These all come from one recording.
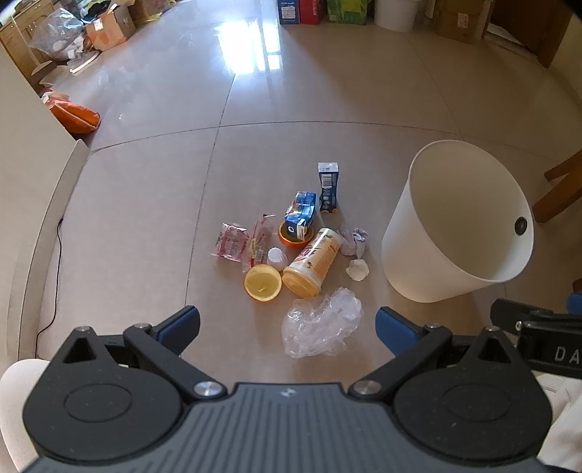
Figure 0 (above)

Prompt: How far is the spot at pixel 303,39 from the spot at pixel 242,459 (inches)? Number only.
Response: 56

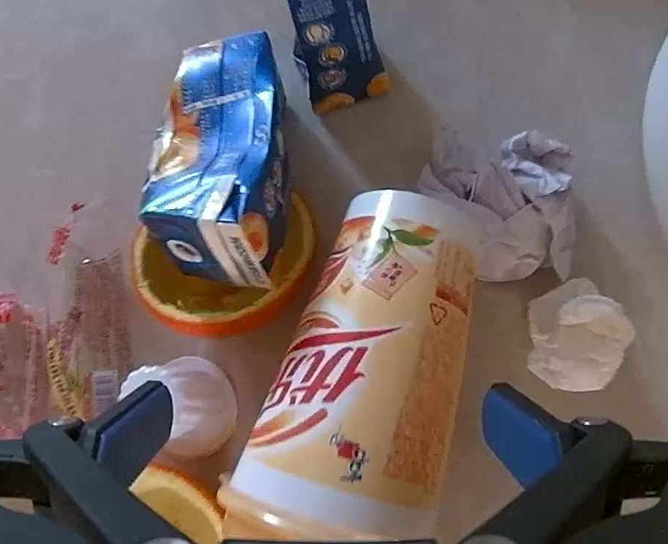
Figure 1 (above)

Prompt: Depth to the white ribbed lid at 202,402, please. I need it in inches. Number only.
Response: 10

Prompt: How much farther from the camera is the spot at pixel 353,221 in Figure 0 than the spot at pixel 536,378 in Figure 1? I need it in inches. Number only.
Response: 15

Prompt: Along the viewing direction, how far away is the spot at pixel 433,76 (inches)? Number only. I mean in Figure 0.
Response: 33

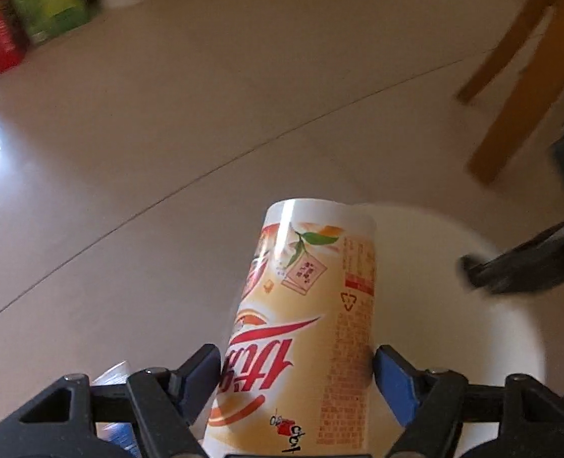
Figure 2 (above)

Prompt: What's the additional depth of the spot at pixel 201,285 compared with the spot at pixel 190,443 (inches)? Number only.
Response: 19

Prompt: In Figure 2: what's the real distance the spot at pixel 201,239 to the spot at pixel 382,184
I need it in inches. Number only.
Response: 13

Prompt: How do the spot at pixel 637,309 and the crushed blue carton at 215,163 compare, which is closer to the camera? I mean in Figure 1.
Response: crushed blue carton at 215,163

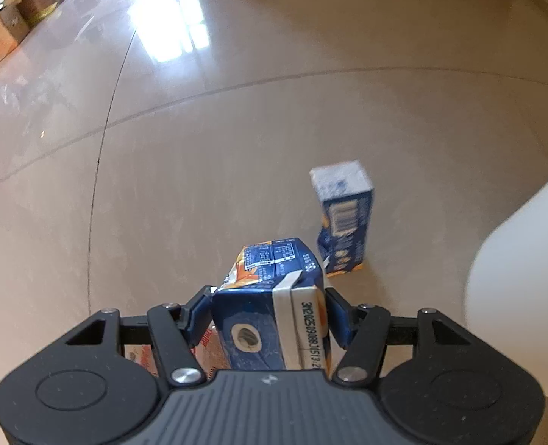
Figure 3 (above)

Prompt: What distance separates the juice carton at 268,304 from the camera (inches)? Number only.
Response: 5

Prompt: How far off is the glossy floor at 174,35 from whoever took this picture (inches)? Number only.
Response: 21

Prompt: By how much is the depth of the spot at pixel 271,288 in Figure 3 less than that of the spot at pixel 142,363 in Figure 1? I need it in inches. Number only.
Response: 6

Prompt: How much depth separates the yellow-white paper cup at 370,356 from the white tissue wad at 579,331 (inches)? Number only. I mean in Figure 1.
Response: 2

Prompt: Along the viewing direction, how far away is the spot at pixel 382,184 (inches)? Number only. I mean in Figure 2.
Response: 27

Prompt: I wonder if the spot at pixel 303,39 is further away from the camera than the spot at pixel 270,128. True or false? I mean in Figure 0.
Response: true

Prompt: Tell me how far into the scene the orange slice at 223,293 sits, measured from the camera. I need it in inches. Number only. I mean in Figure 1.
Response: 10

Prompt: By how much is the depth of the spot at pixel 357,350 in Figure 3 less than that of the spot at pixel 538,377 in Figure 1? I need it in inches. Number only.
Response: 7

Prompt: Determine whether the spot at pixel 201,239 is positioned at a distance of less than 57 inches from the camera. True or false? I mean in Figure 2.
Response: true

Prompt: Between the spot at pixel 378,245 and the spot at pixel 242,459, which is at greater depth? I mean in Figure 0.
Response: spot at pixel 378,245

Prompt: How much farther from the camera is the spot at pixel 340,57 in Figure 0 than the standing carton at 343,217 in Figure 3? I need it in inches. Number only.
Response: 27

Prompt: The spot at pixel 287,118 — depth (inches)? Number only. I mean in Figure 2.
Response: 29

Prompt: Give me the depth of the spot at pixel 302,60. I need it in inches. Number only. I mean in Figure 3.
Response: 17

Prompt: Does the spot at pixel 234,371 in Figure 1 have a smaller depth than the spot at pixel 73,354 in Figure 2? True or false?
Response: true

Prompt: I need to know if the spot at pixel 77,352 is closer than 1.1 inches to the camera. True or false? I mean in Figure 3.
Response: false

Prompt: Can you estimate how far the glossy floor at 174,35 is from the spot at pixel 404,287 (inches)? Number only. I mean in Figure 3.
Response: 26

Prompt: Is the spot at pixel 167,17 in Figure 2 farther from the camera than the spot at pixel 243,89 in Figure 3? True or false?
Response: true

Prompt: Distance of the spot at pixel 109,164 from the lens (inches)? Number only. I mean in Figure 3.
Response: 16

